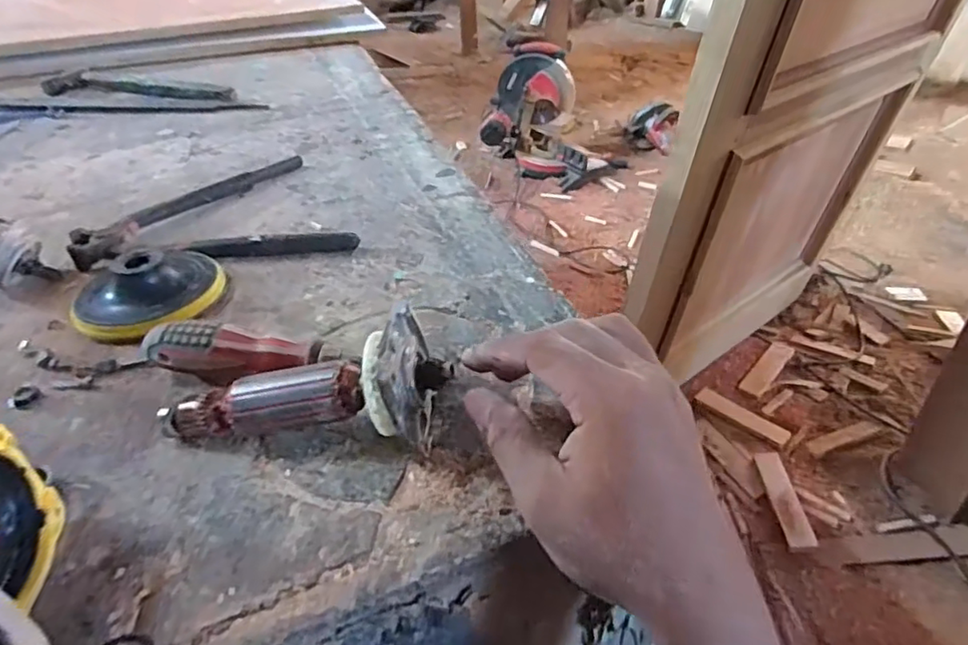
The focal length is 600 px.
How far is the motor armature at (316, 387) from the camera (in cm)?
31.3
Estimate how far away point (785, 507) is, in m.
1.054
